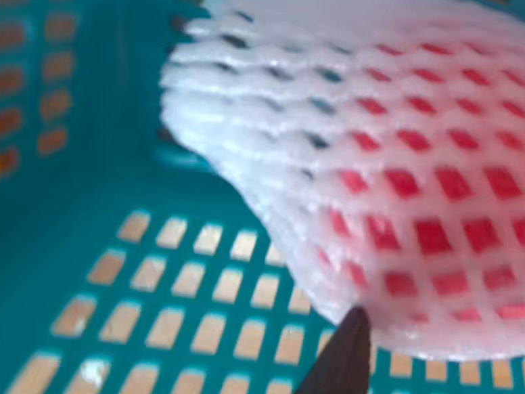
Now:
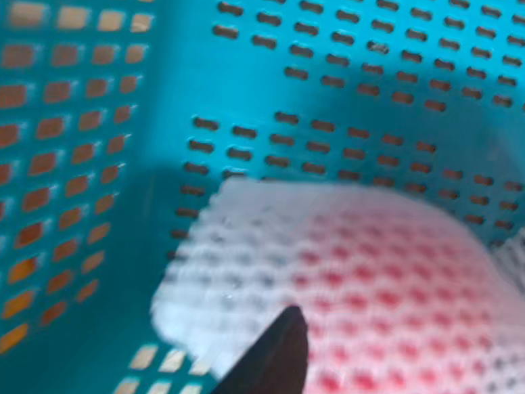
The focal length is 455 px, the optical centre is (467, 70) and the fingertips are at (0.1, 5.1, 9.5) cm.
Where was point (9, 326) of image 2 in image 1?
out of view
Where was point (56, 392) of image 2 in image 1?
[14, 262]
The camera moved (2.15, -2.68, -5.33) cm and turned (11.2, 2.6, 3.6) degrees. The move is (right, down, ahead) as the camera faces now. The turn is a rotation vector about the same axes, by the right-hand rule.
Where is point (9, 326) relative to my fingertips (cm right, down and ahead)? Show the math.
Match in image 1: out of view, so can't triangulate
Estimated depth ≈ 13.9 cm
Right of the camera ≈ -14.0 cm
Down from the camera ≈ 7.3 cm
Offset = (right, down, depth) − fingertips = (-14.0, 7.3, 13.9) − (0.1, 5.1, 9.5) = (-14.1, 2.2, 4.4) cm
Is that point where the fingertips would close? no
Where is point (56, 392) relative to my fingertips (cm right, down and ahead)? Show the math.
Match in image 1: (14, 262)
Lens distortion: small
Corrected for the turn = (14, 262) rotated by (-11.2, -2.6, -3.6) degrees = (-72, 428)
Shift in x = -72 − 56 = -128 px
Pixels from centre = -72 − 467 = -539 px
Depth = (focal length × move right − pixels from centre × move ahead) ÷ shift = (455 × 2.15 − (-539) × (-5.33)) ÷ (-128) = (978.25 − 2872.87) ÷ (-128) = -1894.62 ÷ (-128) = 14.8 cm
Right of the camera ≈ -13.4 cm
Down from the camera ≈ 9.8 cm
Offset = (right, down, depth) − fingertips = (-13.4, 9.8, 14.8) − (0.1, 5.1, 9.5) = (-13.5, 4.7, 5.3) cm
Is that point where the fingertips would close? no
